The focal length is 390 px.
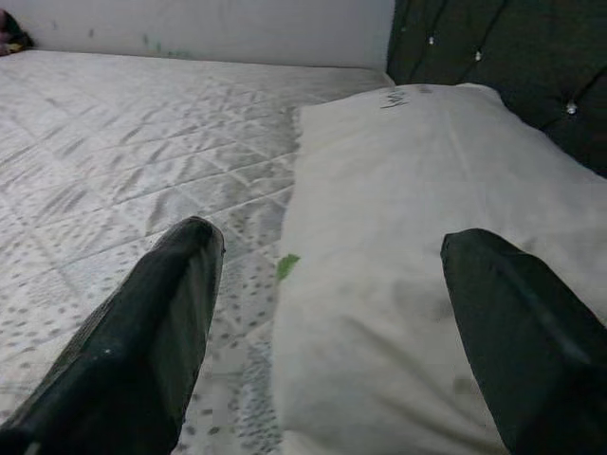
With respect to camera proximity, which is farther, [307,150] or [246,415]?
[307,150]

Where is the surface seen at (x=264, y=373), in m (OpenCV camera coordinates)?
(-0.035, 0.137, 0.350)

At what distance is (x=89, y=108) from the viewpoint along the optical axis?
2.951ft

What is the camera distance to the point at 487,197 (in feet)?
0.98

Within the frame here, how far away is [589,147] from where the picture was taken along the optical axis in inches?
17.73

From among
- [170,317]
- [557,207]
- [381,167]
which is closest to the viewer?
[170,317]

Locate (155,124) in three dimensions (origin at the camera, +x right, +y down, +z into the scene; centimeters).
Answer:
(-32.1, -21.2, 84.1)

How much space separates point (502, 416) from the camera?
3.00 inches

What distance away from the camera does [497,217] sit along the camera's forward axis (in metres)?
0.28

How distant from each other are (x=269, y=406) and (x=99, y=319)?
0.30 metres

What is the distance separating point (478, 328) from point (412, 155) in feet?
0.99

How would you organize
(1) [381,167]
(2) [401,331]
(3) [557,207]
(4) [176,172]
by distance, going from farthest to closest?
(4) [176,172] > (1) [381,167] > (3) [557,207] > (2) [401,331]

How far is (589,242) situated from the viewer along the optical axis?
0.25m

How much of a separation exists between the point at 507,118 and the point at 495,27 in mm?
316

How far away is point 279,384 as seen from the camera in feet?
0.95

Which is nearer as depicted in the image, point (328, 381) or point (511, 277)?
point (511, 277)

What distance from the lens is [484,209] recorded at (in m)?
0.29

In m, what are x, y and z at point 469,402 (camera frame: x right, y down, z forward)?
(0.098, 0.106, 0.226)

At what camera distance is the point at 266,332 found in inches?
15.31

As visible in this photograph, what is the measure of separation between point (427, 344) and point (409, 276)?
4.5cm

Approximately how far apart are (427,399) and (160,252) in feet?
0.70

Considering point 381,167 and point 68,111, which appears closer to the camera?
point 381,167

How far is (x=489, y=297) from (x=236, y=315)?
1.151 feet
